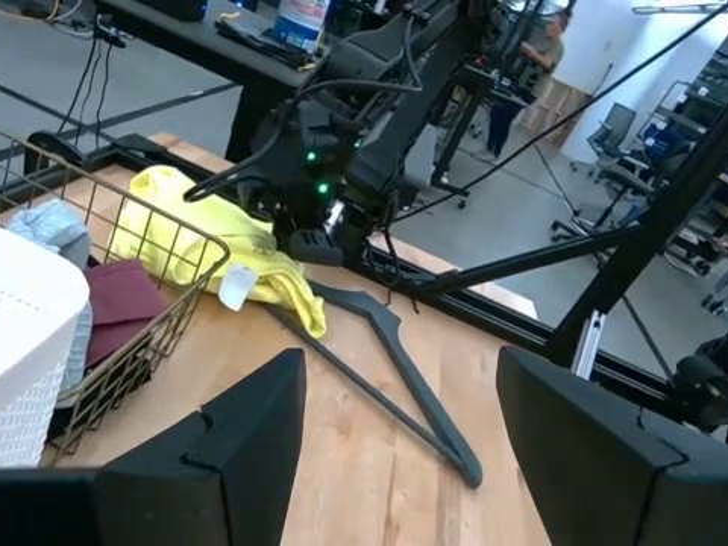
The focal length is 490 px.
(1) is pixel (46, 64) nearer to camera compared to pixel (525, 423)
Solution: no
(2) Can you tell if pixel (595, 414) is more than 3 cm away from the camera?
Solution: yes
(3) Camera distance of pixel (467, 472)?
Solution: ~48.9 cm
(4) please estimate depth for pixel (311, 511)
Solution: ~39.3 cm
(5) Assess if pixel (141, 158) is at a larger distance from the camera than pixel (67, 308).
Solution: yes
